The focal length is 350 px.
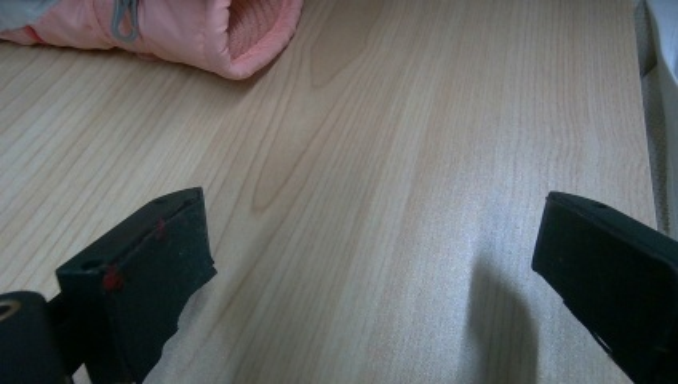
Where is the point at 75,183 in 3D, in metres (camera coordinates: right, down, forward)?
(-0.094, -0.003, 0.123)

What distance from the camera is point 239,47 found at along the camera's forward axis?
14.1cm

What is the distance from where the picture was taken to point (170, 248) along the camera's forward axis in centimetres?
7.2

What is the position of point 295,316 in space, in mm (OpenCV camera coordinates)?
(-13, 36, 100)

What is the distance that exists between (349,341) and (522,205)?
7.2 cm

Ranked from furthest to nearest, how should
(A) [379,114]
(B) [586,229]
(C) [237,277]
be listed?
1. (A) [379,114]
2. (C) [237,277]
3. (B) [586,229]

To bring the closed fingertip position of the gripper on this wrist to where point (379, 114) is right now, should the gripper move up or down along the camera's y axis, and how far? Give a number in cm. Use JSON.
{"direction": "up", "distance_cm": 3.8}

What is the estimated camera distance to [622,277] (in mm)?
65

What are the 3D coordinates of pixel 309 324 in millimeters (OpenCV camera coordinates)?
(-8, 38, 99)

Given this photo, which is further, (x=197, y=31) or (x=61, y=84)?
(x=61, y=84)

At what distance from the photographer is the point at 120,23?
134 mm

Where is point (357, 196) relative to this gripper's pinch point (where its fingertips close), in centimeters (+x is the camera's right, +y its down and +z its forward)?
(-0.3, -0.6, 0.5)

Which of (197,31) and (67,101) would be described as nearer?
(197,31)

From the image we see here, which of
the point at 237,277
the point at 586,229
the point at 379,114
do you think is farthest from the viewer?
the point at 379,114

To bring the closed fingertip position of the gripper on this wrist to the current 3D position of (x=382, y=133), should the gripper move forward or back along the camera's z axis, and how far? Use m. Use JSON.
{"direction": "forward", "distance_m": 0.018}

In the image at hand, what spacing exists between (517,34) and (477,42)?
0.020 meters

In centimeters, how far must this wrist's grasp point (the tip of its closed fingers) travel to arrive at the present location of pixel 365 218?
0.2

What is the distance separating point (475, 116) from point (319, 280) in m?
0.087

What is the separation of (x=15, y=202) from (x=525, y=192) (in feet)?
0.579

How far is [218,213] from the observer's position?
0.117 metres

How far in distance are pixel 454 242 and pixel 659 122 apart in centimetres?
10.1

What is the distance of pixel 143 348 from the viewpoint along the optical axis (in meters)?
0.065

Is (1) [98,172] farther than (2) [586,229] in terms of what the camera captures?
Yes

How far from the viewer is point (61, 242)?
0.369 ft

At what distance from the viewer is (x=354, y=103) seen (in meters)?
0.140

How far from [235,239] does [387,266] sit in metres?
0.049

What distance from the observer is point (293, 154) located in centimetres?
12.8
